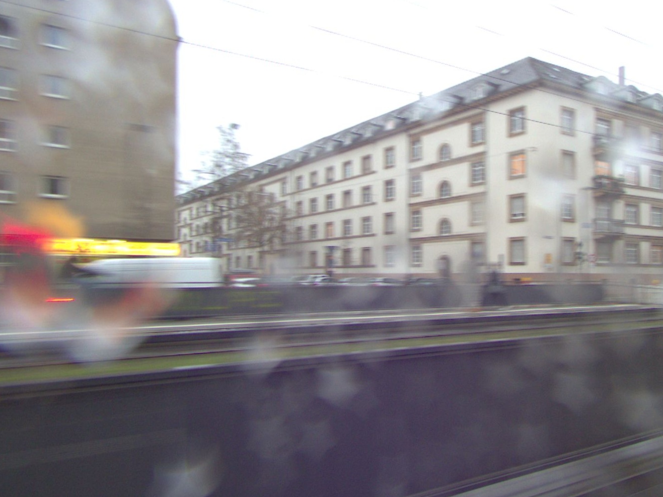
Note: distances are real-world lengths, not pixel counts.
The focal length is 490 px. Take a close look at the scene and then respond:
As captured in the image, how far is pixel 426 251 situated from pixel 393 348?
34958mm

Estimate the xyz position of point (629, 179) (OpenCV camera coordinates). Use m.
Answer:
(25.27, -5.62, 39.29)

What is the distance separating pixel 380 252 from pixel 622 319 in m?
34.9

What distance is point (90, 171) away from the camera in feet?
98.4

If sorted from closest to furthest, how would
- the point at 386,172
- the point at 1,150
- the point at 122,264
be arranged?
the point at 122,264 < the point at 1,150 < the point at 386,172

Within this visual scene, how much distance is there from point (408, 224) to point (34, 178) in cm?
2915

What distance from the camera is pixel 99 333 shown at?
9.76 meters

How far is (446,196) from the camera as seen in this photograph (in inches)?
1644

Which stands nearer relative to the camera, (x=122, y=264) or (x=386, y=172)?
(x=122, y=264)

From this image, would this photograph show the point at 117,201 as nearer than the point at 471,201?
Yes

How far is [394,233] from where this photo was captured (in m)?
47.5

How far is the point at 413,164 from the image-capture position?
4520 cm

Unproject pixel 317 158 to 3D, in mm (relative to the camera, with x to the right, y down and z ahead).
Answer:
(-1580, -10473, 60113)

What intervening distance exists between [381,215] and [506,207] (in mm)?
15063

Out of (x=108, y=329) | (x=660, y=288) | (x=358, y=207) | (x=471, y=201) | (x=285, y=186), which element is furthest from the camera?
(x=285, y=186)

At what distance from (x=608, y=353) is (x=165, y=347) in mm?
8916

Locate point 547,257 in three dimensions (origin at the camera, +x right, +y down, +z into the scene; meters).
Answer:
(15.40, 0.61, 33.54)

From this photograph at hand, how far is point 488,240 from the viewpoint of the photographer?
37873mm

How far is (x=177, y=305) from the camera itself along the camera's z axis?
12.8 meters

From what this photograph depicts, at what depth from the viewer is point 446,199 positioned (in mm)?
41811

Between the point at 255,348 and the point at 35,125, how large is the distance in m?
25.6

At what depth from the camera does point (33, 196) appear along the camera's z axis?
28.8 meters

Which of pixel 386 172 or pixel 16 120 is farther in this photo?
pixel 386 172
